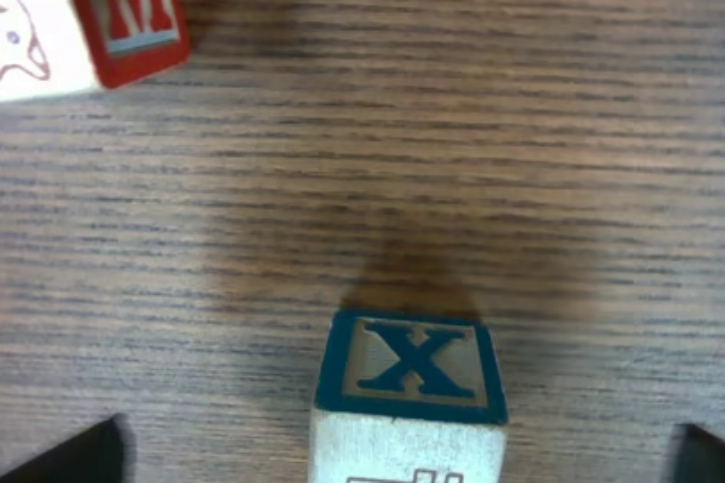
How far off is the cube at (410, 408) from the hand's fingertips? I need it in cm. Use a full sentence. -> The straight-line distance between the gripper tips and the cube at (410, 408) is 1.2 cm.
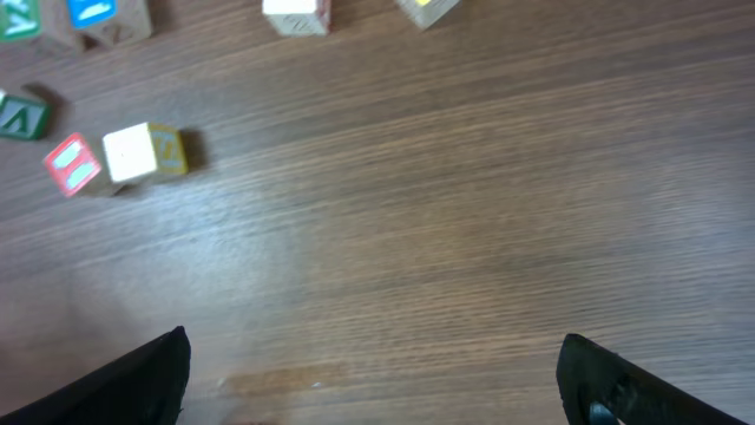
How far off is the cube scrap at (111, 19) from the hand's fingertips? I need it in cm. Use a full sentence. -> The straight-line distance between the gripper tips and the cube scrap at (111, 19) is 25.7 cm.
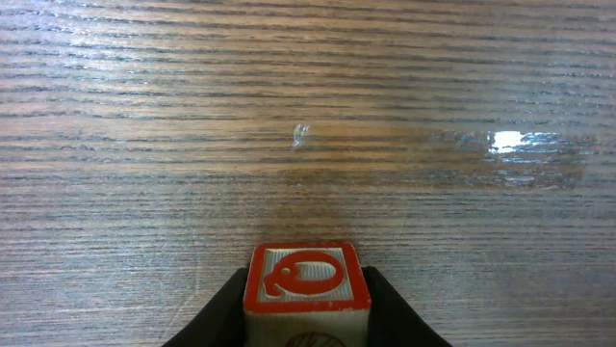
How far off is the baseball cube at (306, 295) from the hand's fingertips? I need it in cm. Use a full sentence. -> The straight-line distance between the gripper tips and the baseball cube at (306, 295) is 2.4 cm.
